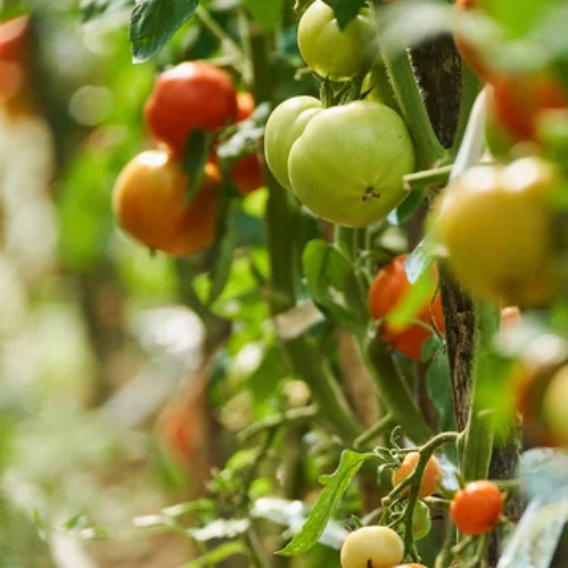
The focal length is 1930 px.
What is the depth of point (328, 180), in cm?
105.5
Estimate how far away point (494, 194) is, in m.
0.832
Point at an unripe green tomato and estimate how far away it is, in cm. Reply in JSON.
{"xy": [352, 163], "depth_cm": 104.7}
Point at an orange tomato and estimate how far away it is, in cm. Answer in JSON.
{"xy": [166, 204], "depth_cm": 138.7}
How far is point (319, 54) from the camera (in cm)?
109.9
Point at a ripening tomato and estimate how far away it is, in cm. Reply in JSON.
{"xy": [501, 231], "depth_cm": 83.2}
